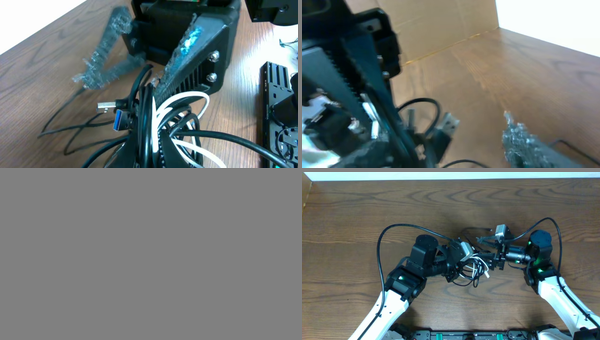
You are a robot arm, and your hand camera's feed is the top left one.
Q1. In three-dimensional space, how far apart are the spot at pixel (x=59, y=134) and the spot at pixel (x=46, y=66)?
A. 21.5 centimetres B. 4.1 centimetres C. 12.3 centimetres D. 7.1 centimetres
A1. A

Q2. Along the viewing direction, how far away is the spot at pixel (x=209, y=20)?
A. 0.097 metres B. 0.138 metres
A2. A

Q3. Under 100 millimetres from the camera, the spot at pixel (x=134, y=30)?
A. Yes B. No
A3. B

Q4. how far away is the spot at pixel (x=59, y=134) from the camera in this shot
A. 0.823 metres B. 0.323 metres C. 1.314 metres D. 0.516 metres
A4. B

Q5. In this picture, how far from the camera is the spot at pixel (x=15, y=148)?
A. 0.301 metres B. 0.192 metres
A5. A

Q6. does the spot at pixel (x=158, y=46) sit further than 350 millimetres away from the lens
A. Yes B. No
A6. B

